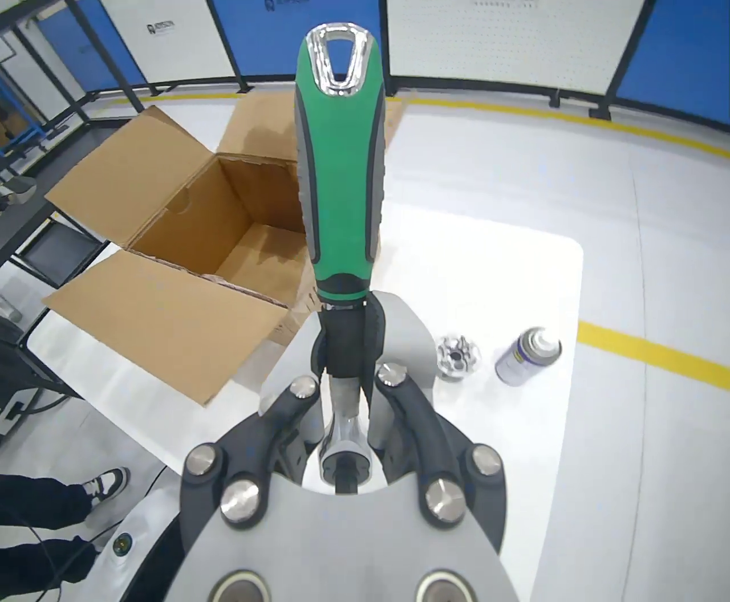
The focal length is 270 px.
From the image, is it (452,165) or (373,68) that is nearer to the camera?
(373,68)

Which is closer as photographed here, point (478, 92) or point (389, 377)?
point (389, 377)

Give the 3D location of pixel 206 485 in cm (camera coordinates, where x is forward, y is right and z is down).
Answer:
(6.3, -3.6, 4.2)

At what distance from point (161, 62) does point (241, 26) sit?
1192 mm

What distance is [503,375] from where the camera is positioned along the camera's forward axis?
36.8 centimetres

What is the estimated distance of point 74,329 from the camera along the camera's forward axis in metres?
0.55

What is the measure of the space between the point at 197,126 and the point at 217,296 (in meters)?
2.75

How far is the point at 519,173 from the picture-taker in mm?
1513

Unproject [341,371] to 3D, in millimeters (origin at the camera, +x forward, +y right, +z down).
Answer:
(118, -8, 30)

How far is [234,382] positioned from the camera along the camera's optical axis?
0.43m

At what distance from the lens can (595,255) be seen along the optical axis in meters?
1.18

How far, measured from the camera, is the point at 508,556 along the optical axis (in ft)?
0.95

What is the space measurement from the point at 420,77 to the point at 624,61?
4.302 feet

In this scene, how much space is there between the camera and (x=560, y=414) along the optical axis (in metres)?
0.35

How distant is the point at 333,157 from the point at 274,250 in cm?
49.7

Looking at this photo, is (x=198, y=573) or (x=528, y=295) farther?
(x=528, y=295)

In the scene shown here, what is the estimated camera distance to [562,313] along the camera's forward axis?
40.8cm
